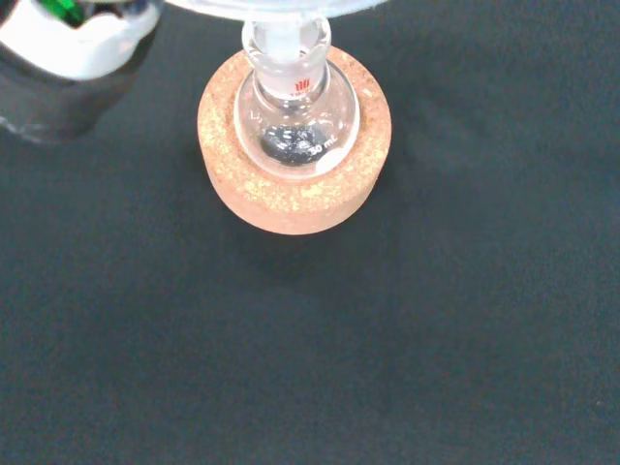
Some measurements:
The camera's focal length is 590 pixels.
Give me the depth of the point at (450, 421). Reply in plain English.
The range from the camera to the point at (450, 421) is 23.8 cm.
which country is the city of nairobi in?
nairobi is in kenya.
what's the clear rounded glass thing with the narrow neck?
a round-bottom flask
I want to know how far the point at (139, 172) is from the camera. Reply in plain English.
The image puts the point at (139, 172) at a depth of 25.8 cm.
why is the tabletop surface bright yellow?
it's not yellow, it's dark, almost black
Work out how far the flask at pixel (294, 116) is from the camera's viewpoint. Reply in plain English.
Along the camera's viewing axis, the flask at pixel (294, 116) is 21.8 cm out.
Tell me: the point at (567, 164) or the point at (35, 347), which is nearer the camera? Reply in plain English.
Looking at the point at (567, 164) and the point at (35, 347), the camera sits closer to the point at (35, 347).
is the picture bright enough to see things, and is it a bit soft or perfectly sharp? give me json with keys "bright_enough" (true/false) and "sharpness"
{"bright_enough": true, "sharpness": "a bit soft"}
